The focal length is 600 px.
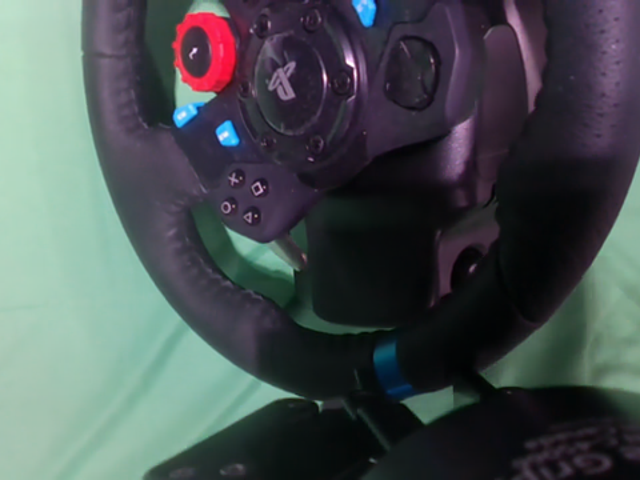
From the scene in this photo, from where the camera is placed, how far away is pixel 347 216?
11.18 inches

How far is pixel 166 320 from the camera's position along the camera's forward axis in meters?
0.43

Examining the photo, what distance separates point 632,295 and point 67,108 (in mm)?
434

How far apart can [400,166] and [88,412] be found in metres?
0.31

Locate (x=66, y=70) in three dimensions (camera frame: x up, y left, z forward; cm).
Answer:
(10.9, 16.3, 38.7)

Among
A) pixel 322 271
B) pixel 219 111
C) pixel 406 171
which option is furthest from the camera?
pixel 322 271

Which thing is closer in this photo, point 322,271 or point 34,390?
point 322,271

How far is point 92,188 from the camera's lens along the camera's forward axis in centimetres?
40.3

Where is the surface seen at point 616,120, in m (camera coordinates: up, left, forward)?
(0.032, -0.080, 0.165)

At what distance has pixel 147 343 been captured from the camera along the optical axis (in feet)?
1.41

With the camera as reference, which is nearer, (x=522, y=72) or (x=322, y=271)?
(x=522, y=72)

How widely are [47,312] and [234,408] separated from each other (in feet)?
0.49

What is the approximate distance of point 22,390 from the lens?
16.58 inches

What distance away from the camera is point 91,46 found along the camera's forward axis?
300 millimetres

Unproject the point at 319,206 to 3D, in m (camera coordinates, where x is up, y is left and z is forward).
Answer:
(0.016, 0.000, 0.288)

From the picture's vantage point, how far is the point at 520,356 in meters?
0.47

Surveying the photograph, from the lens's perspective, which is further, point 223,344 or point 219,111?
point 223,344

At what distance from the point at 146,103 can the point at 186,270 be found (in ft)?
0.29

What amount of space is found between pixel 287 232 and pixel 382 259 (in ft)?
0.16

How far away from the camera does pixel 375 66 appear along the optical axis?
22.3 cm

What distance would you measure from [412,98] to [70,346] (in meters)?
0.32

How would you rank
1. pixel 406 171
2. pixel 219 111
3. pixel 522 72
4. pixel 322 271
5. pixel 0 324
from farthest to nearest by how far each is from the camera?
pixel 0 324 → pixel 322 271 → pixel 219 111 → pixel 406 171 → pixel 522 72

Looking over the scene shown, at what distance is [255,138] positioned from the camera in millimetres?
269
